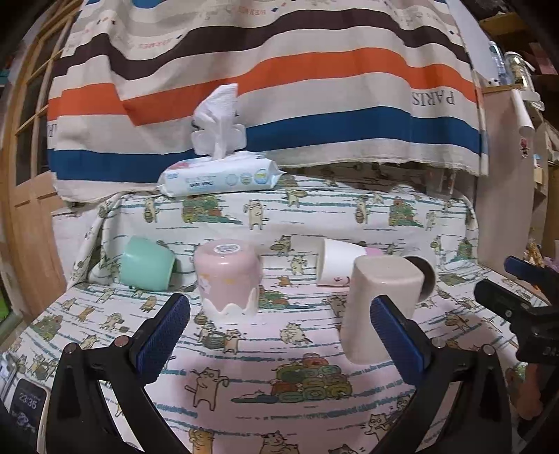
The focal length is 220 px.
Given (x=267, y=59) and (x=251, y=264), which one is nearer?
(x=251, y=264)

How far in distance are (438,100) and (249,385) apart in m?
0.618

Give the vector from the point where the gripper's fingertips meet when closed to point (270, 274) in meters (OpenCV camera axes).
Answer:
(-0.014, 0.042, 0.267)

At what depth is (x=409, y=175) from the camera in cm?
55.2

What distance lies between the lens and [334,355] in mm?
207

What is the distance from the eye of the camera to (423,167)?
55.1 centimetres

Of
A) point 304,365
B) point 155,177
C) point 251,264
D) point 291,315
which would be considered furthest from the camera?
point 155,177

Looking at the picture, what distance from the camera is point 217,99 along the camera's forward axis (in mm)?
308

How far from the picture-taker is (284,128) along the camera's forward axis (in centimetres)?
40.4

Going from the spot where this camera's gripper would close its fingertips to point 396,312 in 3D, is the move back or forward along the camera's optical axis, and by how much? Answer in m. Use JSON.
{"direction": "back", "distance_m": 0.044}

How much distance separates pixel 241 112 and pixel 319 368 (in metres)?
0.449

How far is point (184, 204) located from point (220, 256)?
0.559 feet

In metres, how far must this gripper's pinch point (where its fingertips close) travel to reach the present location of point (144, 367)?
0.090

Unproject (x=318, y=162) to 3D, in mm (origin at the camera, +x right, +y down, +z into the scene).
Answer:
(87, -151, 437)

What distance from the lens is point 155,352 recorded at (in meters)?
0.068

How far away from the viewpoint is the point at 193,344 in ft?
0.706

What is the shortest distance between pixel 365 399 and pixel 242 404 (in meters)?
0.113

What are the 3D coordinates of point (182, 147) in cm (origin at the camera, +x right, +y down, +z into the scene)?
(-20.2, -18.2, 39.6)

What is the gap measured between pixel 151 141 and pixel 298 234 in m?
0.357

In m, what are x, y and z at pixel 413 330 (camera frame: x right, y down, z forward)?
(0.056, 0.041, 0.070)

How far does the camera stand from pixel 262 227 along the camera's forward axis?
37.1 cm

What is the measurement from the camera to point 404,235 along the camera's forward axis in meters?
0.419

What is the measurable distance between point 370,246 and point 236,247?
28.2cm

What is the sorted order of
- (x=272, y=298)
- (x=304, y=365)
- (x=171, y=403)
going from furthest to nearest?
1. (x=272, y=298)
2. (x=304, y=365)
3. (x=171, y=403)

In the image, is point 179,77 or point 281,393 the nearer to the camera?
point 281,393

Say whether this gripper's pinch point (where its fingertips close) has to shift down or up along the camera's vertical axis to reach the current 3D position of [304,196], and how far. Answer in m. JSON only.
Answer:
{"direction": "up", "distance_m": 0.100}
